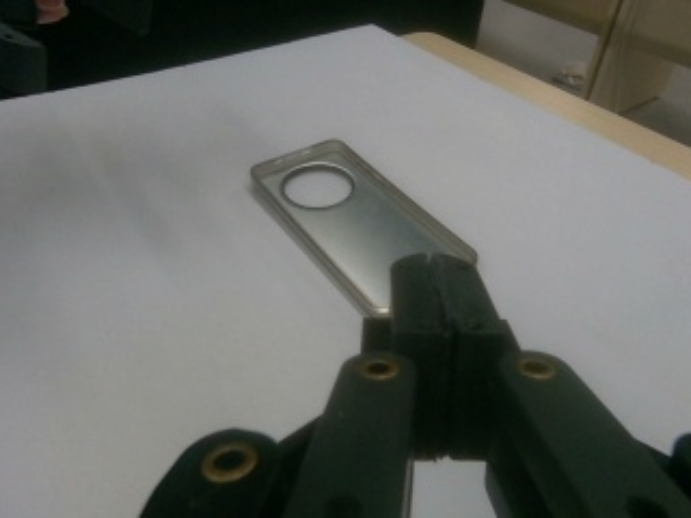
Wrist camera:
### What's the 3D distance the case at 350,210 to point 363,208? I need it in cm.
0.9 centimeters

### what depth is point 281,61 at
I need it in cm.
51.8 centimeters

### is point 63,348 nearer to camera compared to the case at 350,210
yep

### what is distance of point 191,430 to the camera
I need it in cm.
21.8 centimeters

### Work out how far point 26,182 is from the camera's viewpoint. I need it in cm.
36.2 centimeters

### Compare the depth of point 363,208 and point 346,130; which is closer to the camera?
point 363,208

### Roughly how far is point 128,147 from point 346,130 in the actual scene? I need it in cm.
17.9 centimeters

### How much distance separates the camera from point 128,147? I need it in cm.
39.6 centimeters

